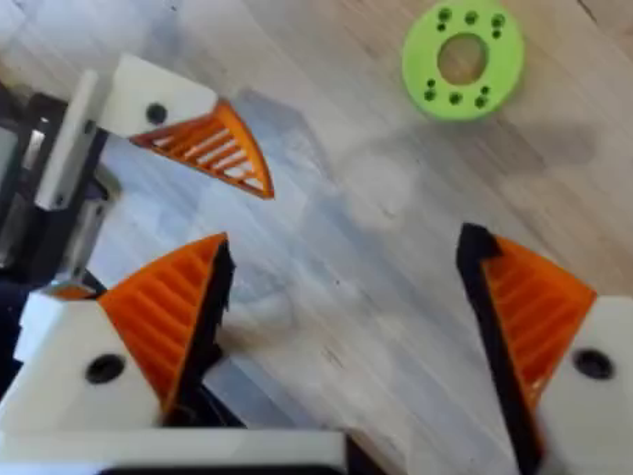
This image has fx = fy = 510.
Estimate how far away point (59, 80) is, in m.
0.44
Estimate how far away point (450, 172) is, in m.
0.41
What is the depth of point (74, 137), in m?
0.24
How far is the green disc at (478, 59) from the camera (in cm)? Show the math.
Real span ≈ 8.7 cm
Opposite edges: (402, 59), (522, 59)
Apparent span = 522 - 402 = 120 px
Depth = focal length · real span / apparent span = 510 · 8.7 / 120 = 37.0 cm
